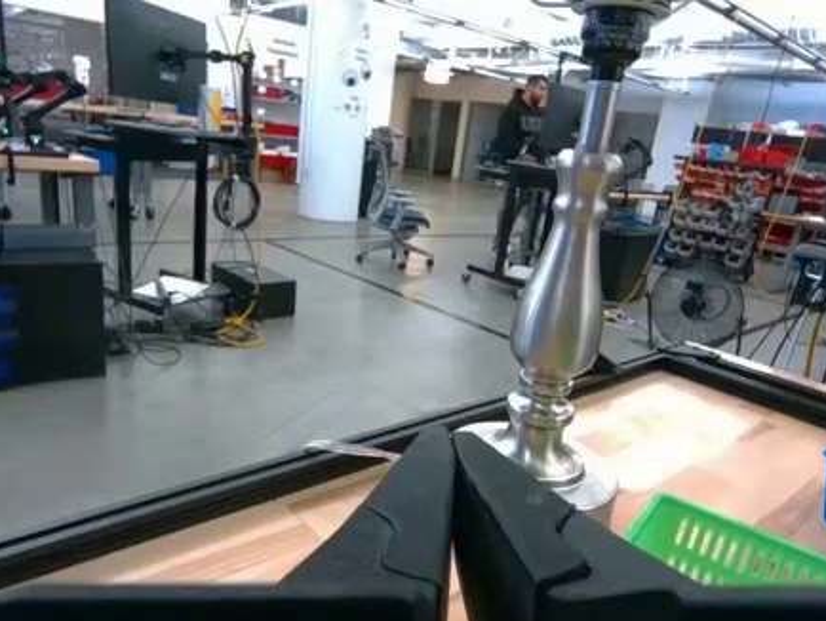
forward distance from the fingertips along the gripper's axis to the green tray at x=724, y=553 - 19.7 centimetres
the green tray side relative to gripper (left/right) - right
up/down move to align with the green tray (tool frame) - 17.7 centimetres down
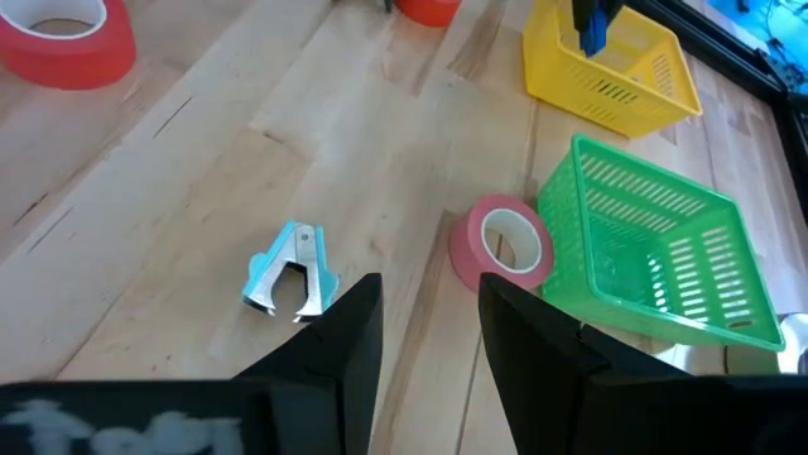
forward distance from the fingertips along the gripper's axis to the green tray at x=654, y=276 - 18.9 centimetres
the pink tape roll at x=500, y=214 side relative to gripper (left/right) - right
